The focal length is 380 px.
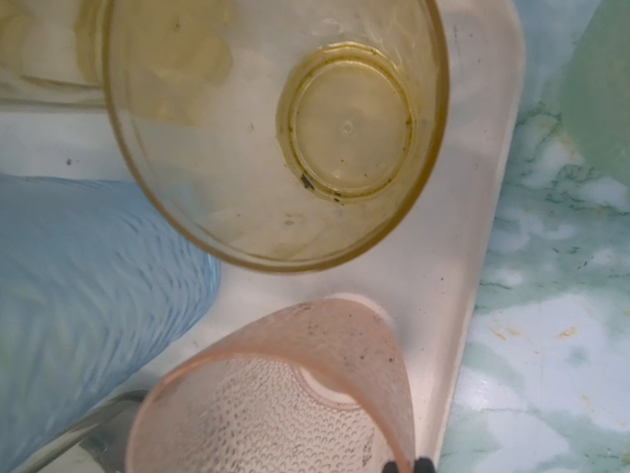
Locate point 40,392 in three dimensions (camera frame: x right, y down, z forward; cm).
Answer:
(-6.1, 3.4, 10.2)

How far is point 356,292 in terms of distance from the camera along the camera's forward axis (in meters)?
0.17

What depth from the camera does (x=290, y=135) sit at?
0.16 meters

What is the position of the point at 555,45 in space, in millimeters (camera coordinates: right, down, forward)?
(90, -68, 132)

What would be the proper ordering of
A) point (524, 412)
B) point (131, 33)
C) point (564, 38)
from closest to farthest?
point (131, 33)
point (564, 38)
point (524, 412)

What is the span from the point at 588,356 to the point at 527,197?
0.07 meters

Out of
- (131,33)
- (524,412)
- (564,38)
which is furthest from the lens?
(524,412)

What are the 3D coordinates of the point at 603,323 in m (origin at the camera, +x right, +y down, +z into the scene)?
(0.123, 0.035, 0.139)

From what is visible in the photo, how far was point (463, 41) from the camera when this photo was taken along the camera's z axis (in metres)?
0.14

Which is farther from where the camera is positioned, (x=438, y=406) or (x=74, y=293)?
(x=438, y=406)

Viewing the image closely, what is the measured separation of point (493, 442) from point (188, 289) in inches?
5.86

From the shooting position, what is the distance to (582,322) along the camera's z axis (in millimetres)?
141

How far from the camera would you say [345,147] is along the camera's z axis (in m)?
0.15

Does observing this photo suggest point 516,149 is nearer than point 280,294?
Yes

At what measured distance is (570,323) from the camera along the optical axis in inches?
5.62

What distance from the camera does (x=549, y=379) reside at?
149mm

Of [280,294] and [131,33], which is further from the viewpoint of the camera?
[280,294]

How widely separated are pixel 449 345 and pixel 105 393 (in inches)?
4.81

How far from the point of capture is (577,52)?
0.405 feet

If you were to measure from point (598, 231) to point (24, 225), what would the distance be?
18.6 centimetres

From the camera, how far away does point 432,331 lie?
158mm

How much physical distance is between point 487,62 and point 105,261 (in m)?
0.14

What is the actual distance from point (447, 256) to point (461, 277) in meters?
0.01
